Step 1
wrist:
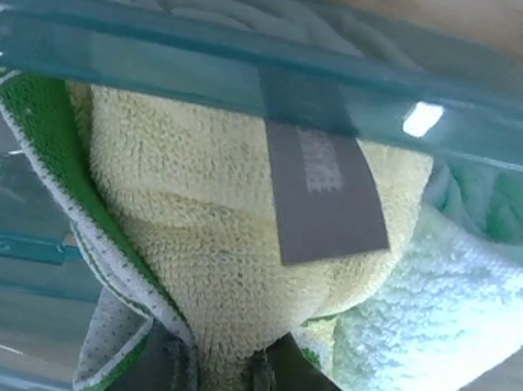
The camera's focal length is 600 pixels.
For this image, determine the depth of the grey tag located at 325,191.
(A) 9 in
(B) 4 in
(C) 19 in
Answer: B
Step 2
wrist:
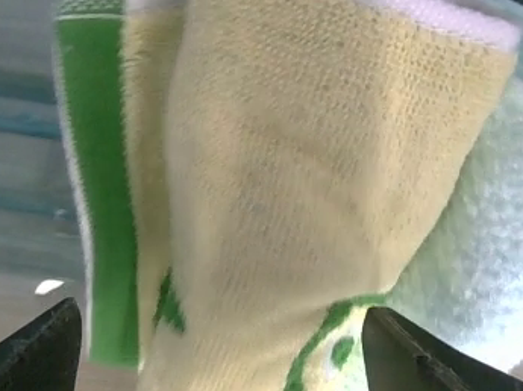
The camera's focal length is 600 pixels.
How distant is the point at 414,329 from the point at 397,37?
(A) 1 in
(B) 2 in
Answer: B
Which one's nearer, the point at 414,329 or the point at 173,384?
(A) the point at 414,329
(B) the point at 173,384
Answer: A
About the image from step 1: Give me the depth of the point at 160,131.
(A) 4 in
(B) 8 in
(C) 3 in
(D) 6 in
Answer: A
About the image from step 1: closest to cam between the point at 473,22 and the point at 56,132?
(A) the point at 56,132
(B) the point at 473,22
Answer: A
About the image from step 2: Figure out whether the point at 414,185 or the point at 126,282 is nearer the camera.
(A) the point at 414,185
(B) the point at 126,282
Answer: A
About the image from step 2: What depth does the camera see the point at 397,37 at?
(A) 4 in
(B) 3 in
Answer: A
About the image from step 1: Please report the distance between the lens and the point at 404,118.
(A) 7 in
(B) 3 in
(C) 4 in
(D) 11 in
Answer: C
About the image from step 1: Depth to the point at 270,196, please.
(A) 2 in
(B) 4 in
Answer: B
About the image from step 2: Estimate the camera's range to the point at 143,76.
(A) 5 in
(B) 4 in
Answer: A
